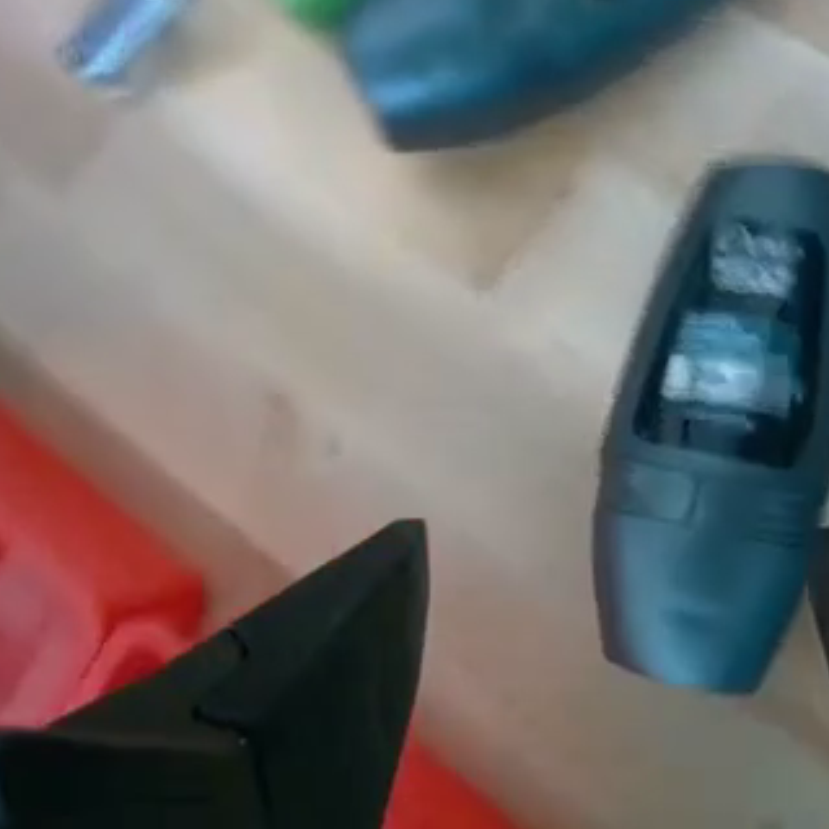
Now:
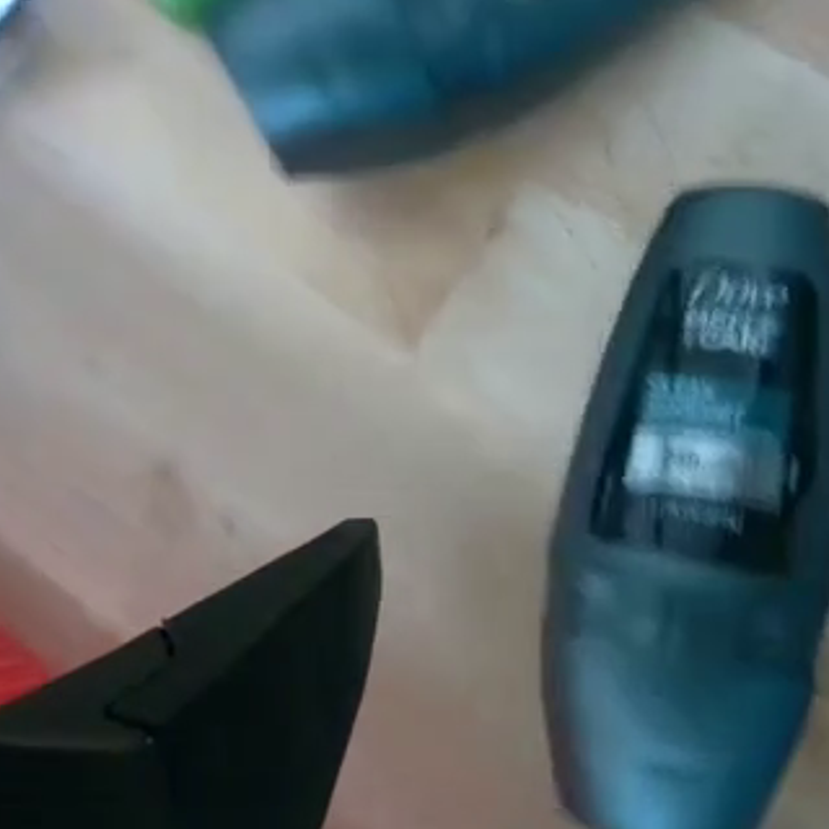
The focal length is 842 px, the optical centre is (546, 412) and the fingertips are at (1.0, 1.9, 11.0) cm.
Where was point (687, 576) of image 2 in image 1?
[711, 466]
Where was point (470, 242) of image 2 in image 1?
[541, 204]
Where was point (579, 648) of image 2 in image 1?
[623, 524]
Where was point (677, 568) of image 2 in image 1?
[703, 461]
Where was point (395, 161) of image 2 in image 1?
[482, 138]
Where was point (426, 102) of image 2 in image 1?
[506, 89]
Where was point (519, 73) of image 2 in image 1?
[585, 64]
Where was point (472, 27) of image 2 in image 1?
[548, 27]
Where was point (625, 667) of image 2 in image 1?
[660, 537]
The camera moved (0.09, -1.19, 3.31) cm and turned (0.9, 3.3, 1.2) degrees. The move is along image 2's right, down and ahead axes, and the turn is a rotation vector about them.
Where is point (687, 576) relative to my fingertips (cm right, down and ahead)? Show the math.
Match in image 1: (711, 466)
Lens distortion: small
Corrected for the turn = (711, 466) rotated by (-0.9, -3.3, -1.2) degrees = (663, 476)
Parallax in y = 476 − 576 = -100 px
Pixels from centre = 476 − 412 = 64 px
Depth = (focal length × move down − pixels from centre × move ahead) / parallax = (842 × (-1.19) − 64 × 3.31) / (-100) = (-1001.98 − 211.84) / (-100) = -1213.82 / (-100) = 12.1 cm
Right of the camera = (x − centre x) × depth / focal length = (687 − 546) × 12.1 / 842 = 2.0 cm
Down from the camera = (y − centre y) × depth / focal length = (576 − 412) × 12.1 / 842 = 2.4 cm
From the fingertips = (right, down, depth) − fingertips = (2.0, 2.4, 12.1) − (1.0, 1.9, 11.0) = (1.0, 0.5, 1.1) cm
Is that point where the fingertips would close? maybe
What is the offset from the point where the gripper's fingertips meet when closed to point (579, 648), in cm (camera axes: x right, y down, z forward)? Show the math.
Match in image 1: (623, 524)
Lens distortion: small
Corrected for the turn = (623, 524) rotated by (-0.9, -3.3, -1.2) degrees = (577, 536)
Parallax in y = 536 − 648 = -112 px
Pixels from centre = 536 − 412 = 124 px
Depth = (focal length × move down − pixels from centre × move ahead) / parallax = (842 × (-1.19) − 124 × 3.31) / (-112) = (-1001.98 − 410.44) / (-112) = -1412.42 / (-112) = 12.6 cm
Right of the camera = (x − centre x) × depth / focal length = (579 − 546) × 12.6 / 842 = 0.5 cm
Down from the camera = (y − centre y) × depth / focal length = (648 − 412) × 12.6 / 842 = 3.5 cm
From the fingertips = (right, down, depth) − fingertips = (0.5, 3.5, 12.6) − (1.0, 1.9, 11.0) = (-0.5, 1.6, 1.6) cm
Is that point where the fingertips would close? no
